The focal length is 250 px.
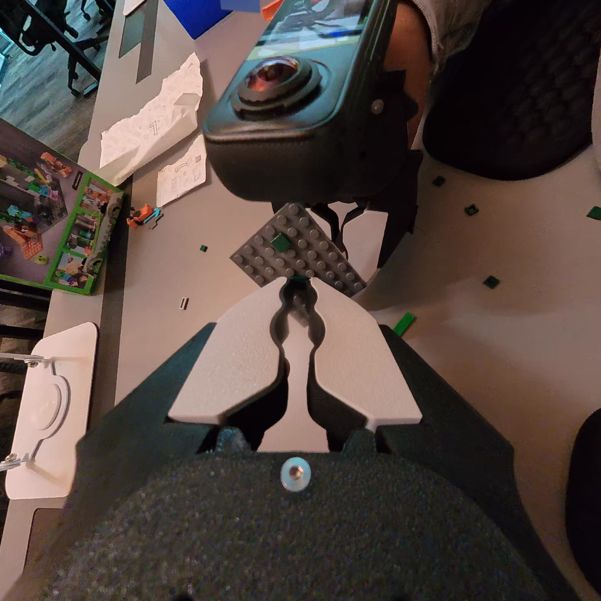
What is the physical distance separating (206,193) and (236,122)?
0.339 meters

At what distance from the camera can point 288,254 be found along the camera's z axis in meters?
0.136

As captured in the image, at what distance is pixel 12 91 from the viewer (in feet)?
11.846

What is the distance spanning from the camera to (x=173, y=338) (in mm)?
319

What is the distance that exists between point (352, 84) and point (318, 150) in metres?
0.022

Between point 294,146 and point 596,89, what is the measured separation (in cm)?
26.8

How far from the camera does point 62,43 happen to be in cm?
215.1

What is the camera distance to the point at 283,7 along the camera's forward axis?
100mm

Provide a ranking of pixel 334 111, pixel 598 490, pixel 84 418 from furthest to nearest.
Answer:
1. pixel 84 418
2. pixel 598 490
3. pixel 334 111

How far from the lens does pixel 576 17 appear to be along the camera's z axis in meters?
0.213

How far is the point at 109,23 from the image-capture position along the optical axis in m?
2.802

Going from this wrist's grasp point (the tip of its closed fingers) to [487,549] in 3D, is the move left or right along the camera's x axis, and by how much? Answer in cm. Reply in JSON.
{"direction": "right", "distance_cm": 3.1}

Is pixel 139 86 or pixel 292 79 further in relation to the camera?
pixel 139 86

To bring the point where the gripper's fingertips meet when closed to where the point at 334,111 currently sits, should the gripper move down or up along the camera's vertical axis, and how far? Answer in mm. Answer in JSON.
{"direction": "up", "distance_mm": 37}

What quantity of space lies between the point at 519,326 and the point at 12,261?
56.6cm

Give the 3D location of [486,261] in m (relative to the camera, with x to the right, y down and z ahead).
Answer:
(0.154, -0.033, 0.209)

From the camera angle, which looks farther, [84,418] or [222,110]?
[84,418]

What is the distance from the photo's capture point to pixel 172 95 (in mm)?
466

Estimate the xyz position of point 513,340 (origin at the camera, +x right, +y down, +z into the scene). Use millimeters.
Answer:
(160, 30, 189)

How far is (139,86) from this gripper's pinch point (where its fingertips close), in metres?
0.721

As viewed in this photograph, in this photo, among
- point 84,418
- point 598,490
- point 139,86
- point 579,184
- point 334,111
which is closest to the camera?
point 334,111

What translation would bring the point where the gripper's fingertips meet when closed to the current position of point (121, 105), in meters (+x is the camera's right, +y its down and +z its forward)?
(-0.403, -0.432, 0.427)

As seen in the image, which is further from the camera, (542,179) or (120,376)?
(120,376)

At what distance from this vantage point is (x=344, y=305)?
4.13 inches

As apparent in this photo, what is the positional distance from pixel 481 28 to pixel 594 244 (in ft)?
0.813

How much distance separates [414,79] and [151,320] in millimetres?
369

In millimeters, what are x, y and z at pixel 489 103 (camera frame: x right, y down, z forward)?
(167, -174, 222)
